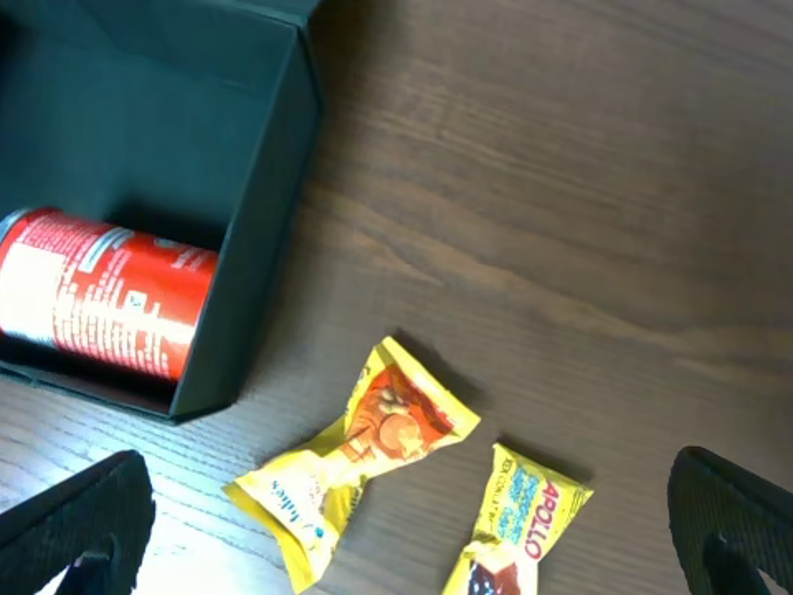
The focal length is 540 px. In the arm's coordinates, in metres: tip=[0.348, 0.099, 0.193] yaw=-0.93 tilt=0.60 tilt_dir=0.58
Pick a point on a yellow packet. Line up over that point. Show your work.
Yellow packet: pixel (403, 418)
Spot straight below the gripper: (388, 425)
Offset right in the picture ≈ 0.007 m
Offset up in the picture ≈ 0.003 m
Picture right, in the arm's axes = (cos(yaw), sin(yaw)) = (cos(-0.93), sin(-0.93)) = (0.598, -0.802)
Picture up, in the arm's axes = (-sin(yaw), cos(yaw)) = (0.802, 0.598)
Move = offset right × picture right + offset up × picture up = 0.007 × (0.598, -0.802) + 0.003 × (0.802, 0.598) = (0.007, -0.004) m
Target = tip + move = (0.348, 0.099) + (0.007, -0.004) = (0.355, 0.095) m
Length of the move = √(0.007² + (-0.004)²) = 0.008 m
Lined up to begin with (within 0.02 m)? 0.008 < 0.02, so yes
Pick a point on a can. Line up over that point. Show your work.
Can: pixel (88, 288)
Spot straight below the gripper: (388, 425)
Offset right in the picture ≈ -0.131 m
Offset up in the picture ≈ 0.059 m
Picture right, in the arm's axes = (cos(yaw), sin(yaw)) = (cos(-0.93), sin(-0.93)) = (0.598, -0.802)
Picture up, in the arm's axes = (-sin(yaw), cos(yaw)) = (0.802, 0.598)
Move = offset right × picture right + offset up × picture up = -0.131 × (0.598, -0.802) + 0.059 × (0.802, 0.598) = (-0.031, 0.140) m
Target = tip + move = (0.348, 0.099) + (-0.031, 0.140) = (0.317, 0.239) m
Length of the move = √((-0.031)² + 0.140²) = 0.143 m
Lined up to begin with (within 0.02 m)? 0.143 ≥ 0.02, so no
